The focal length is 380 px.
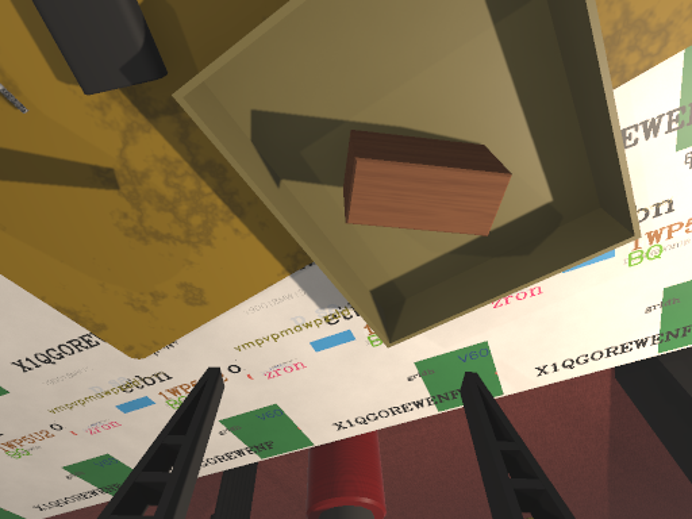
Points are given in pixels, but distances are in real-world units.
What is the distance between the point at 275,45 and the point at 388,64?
5.2 cm

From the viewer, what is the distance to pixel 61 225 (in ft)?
0.730

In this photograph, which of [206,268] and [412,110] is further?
[206,268]

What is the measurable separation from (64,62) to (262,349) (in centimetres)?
20.8

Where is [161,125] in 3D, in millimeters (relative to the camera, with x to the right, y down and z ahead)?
(-92, -67, 192)

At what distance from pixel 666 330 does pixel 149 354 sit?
0.397 m

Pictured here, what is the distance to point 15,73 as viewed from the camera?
17.6 cm

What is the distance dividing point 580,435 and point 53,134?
7.640 ft

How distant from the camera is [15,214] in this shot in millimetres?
217

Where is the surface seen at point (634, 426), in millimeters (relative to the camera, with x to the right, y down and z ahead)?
(1392, 805, 1855)

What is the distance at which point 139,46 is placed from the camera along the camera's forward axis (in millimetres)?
160

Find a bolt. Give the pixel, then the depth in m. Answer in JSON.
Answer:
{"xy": [12, 99], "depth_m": 0.178}

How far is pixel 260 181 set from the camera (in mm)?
181

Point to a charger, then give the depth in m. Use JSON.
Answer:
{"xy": [103, 42], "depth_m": 0.158}

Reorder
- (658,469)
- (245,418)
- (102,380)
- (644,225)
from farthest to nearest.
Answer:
(658,469), (245,418), (102,380), (644,225)

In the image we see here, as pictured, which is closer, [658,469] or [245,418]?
[245,418]

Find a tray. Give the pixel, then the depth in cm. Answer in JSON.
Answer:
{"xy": [431, 89], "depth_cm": 18.4}

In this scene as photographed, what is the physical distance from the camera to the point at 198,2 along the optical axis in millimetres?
163

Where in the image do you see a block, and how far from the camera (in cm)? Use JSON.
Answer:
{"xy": [422, 184], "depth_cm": 16.9}

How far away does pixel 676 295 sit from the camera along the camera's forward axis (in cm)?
27.7

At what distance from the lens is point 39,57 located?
0.566ft
